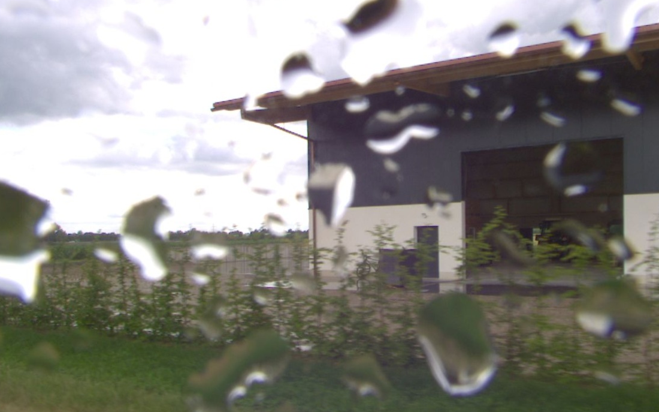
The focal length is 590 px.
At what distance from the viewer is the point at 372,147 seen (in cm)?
2623

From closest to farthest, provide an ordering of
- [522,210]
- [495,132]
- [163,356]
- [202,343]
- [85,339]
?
[163,356], [202,343], [85,339], [495,132], [522,210]

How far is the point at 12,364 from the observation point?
30.5 ft

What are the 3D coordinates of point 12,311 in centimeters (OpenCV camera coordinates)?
(-652, 209, 1209)

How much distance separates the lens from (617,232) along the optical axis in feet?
107

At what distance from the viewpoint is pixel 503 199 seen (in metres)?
44.8

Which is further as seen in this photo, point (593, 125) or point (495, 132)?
point (495, 132)

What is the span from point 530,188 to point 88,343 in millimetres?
39096

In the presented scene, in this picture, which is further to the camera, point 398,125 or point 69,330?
point 398,125

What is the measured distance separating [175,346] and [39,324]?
14.3 feet

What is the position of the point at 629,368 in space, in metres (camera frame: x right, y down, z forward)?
(4.70, 2.44, 9.00)

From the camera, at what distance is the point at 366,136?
26.4 meters

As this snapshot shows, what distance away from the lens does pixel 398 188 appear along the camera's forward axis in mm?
25429

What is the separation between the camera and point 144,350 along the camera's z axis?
364 inches

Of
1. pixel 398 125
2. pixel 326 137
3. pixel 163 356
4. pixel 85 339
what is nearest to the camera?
pixel 163 356

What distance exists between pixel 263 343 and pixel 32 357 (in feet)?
13.3

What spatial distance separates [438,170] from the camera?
80.5ft

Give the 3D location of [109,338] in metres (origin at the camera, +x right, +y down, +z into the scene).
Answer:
(-3.80, 2.20, 10.13)

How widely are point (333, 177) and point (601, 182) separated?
77.3ft

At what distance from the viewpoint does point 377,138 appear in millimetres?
26133

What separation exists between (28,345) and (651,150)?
19.8 meters

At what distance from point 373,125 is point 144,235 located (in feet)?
57.7

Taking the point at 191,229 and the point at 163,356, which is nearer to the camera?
the point at 163,356
